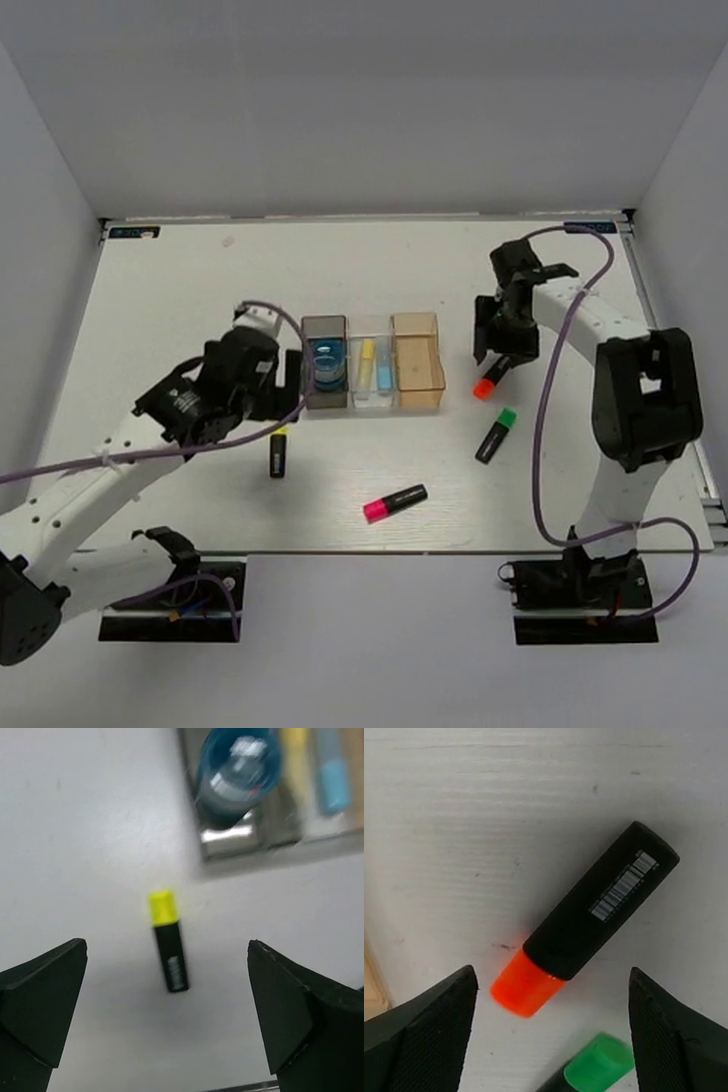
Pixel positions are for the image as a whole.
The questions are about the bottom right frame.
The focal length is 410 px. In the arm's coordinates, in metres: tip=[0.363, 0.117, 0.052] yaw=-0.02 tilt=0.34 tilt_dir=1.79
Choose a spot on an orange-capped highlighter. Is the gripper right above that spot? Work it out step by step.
Orange-capped highlighter: pixel (589, 918)
Where the gripper would land: (559, 938)
Error right in the picture ~ 0.013 m
Error up in the picture ~ 0.009 m
Picture right, in the arm's axes = (cos(yaw), sin(yaw)) = (cos(-0.02), sin(-0.02)) = (1.000, -0.020)
Picture up, in the arm's axes = (-sin(yaw), cos(yaw)) = (0.020, 1.000)
Move = error right * picture right + error up * picture up = 0.013 * (1.000, -0.020) + 0.009 * (0.020, 1.000) = (0.013, 0.009) m
Target = tip + move = (0.363, 0.117) + (0.013, 0.009) = (0.376, 0.126) m
Length of the move = sqrt(0.013**2 + 0.009**2) = 0.016 m
Lined up (within 0.02 m)? 0.016 < 0.02, so yes
